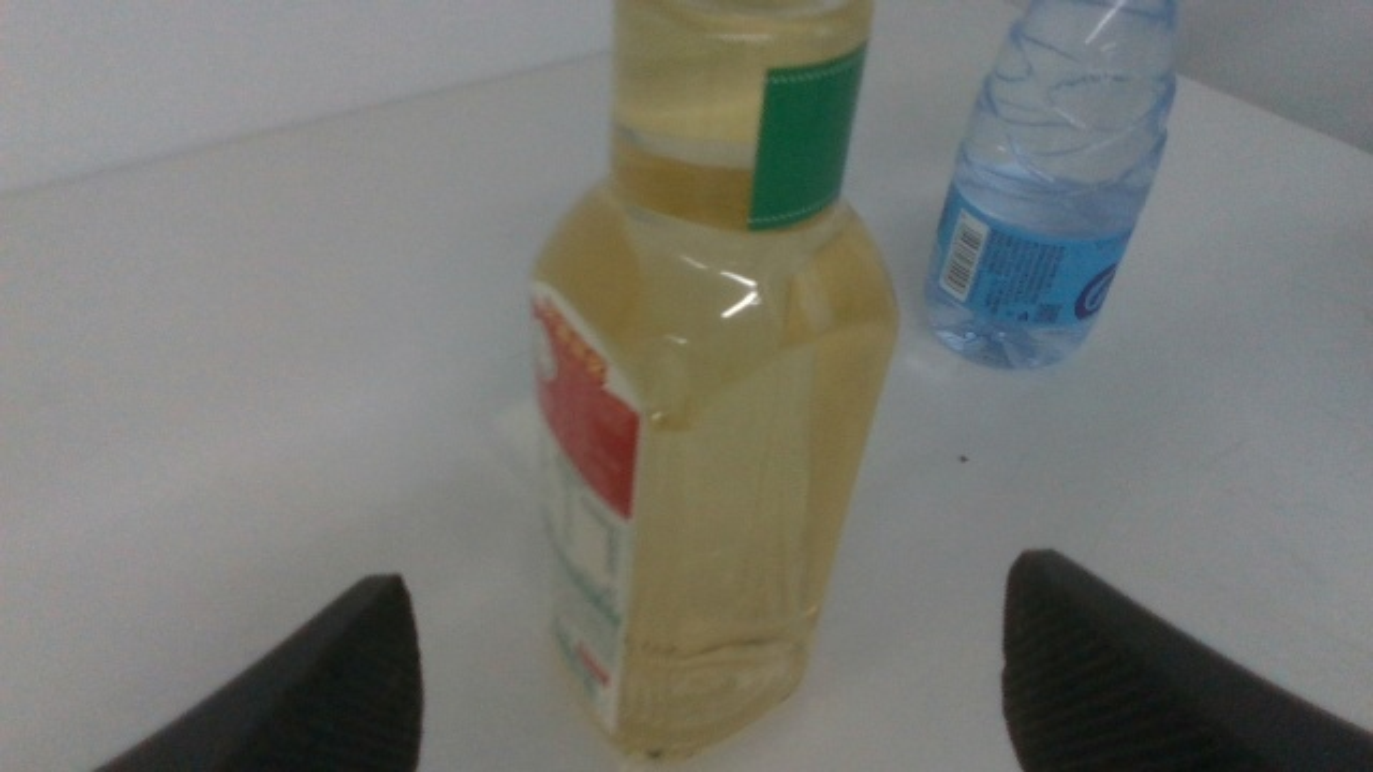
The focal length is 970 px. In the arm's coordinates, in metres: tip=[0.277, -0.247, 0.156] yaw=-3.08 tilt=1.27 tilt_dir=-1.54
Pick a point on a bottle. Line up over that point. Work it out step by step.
Bottle: at (719, 429)
Where the gripper would land: below the picture
Error right in the picture ≈ 0.005 m
Error up in the picture ≈ 0.066 m
Picture right, in the arm's axes = (cos(yaw), sin(yaw)) = (cos(-3.08), sin(-3.08)) = (-0.998, -0.062)
Picture up, in the arm's axes = (-sin(yaw), cos(yaw)) = (0.062, -0.998)
Move = error right * picture right + error up * picture up = 0.005 * (-0.998, -0.062) + 0.066 * (0.062, -0.998) = (-0.001, -0.066) m
New position = tip + move = (0.277, -0.247) + (-0.001, -0.066) = (0.276, -0.313) m
Distance to move = sqrt((-0.001)^2 + (-0.066)^2) = 0.066 m
Lined up before moving (within 0.02 m)? 0.066 >= 0.02, so no
